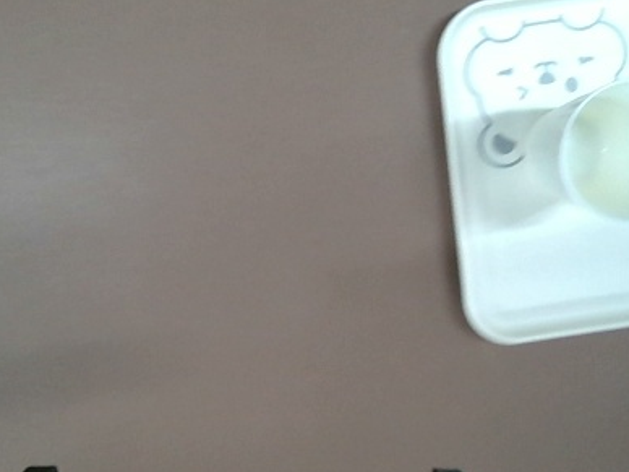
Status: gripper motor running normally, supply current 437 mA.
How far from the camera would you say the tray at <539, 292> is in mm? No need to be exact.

430 millimetres

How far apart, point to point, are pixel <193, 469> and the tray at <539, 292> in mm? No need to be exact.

272 millimetres

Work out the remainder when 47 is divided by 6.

5

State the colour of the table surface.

Brown

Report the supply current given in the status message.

The supply current is 437 mA.

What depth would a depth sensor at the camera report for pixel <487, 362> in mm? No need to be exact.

439 millimetres

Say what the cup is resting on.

A tray

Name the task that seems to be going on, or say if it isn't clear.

Not clear from the photo

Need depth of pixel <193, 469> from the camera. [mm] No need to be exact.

441 millimetres

